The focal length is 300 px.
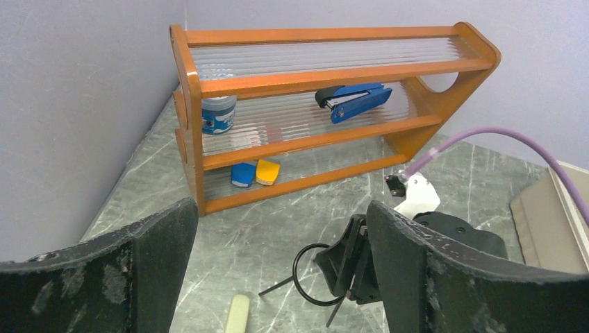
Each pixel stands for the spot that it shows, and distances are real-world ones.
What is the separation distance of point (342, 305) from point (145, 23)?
59.1 centimetres

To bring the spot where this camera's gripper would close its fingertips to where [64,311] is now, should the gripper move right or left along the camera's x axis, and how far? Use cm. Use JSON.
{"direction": "left", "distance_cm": 4.3}

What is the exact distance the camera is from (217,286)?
474 mm

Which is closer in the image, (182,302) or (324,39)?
(324,39)

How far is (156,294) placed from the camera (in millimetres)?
105

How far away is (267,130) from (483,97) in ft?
1.824

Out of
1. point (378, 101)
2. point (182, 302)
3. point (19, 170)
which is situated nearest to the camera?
point (19, 170)

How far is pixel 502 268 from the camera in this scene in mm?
68

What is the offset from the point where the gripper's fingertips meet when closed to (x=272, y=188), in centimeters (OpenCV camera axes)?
(-3.4, 2.0, 42.3)

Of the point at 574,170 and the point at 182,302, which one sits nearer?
the point at 182,302

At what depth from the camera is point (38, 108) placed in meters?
0.340

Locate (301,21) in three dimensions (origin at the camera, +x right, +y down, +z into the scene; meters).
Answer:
(0.018, -0.323, 0.653)

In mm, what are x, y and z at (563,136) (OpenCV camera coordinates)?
(691, -82, 759)

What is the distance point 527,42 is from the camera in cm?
60.5

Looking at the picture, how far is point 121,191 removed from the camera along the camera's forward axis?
52.8 centimetres

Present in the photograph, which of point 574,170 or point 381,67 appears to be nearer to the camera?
point 381,67

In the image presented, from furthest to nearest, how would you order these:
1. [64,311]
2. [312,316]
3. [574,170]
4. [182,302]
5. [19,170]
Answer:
[574,170]
[312,316]
[182,302]
[19,170]
[64,311]

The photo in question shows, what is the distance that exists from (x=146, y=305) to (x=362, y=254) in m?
0.265

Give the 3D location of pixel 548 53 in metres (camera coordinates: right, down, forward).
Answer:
(0.527, -0.239, 0.613)

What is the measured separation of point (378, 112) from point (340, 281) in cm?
34.8

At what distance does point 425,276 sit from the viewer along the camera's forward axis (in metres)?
0.084

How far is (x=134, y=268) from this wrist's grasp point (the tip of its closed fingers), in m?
0.074

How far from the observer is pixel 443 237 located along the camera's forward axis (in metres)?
0.098

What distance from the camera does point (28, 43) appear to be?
1.005 ft

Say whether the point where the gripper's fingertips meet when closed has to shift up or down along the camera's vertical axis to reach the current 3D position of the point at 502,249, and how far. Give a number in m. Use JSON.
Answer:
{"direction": "down", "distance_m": 0.039}

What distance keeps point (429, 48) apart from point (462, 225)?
1.161ft

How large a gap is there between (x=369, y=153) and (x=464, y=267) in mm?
660
